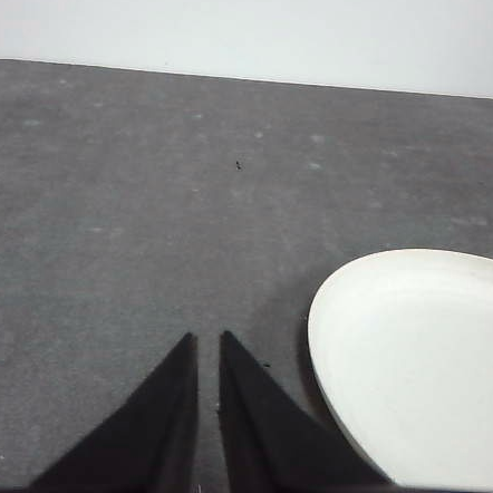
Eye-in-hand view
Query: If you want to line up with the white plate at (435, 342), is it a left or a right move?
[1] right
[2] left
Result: 1
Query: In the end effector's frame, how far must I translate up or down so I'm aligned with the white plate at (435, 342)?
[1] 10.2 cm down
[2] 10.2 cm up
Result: 1
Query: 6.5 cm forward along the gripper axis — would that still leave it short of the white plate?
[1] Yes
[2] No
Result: 1
